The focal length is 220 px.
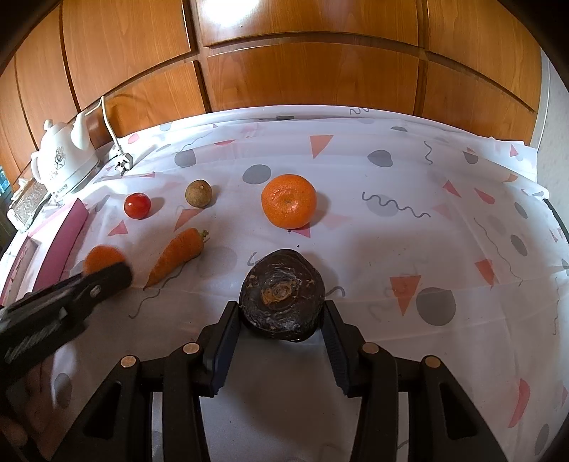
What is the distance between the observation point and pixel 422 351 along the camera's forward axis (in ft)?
0.309

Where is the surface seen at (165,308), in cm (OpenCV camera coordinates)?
(-7.5, 4.0, 12.7)

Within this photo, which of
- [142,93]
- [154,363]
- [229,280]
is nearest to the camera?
[154,363]

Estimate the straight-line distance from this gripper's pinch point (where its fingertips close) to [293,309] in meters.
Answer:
0.028

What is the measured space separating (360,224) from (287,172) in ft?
0.318

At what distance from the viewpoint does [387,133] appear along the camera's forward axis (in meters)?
0.263

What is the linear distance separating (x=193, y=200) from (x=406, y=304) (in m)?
0.187

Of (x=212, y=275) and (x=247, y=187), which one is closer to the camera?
(x=212, y=275)

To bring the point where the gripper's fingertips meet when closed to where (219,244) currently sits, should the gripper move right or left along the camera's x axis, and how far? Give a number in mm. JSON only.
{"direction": "left", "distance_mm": 46}

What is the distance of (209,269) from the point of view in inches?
5.78

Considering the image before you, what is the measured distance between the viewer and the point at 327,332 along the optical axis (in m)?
0.099

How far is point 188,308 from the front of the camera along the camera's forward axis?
12.7 cm

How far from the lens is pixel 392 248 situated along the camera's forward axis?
0.476 ft

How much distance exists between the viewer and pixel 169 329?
11.7 cm

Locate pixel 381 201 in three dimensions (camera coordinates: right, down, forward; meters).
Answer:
(0.091, -0.041, 0.179)

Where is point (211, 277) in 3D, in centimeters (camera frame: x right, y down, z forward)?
(-4.6, 2.0, 14.2)

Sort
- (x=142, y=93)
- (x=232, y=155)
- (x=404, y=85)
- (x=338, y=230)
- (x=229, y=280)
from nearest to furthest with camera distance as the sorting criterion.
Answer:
1. (x=229, y=280)
2. (x=338, y=230)
3. (x=232, y=155)
4. (x=404, y=85)
5. (x=142, y=93)

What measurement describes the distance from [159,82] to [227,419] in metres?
0.497

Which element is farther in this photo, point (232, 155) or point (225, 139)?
point (225, 139)

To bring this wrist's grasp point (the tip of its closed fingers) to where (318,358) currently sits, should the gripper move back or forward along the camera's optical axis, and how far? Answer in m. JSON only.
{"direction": "back", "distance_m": 0.027}

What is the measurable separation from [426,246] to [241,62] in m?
0.379

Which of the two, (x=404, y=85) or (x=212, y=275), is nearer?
(x=212, y=275)

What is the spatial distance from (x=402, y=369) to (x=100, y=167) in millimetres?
582

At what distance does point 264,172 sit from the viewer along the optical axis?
0.722 feet

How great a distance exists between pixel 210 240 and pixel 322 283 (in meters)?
0.095

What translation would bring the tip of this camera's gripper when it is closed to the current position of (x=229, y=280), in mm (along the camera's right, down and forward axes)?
(-34, -15, 11)

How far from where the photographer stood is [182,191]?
21.4 cm
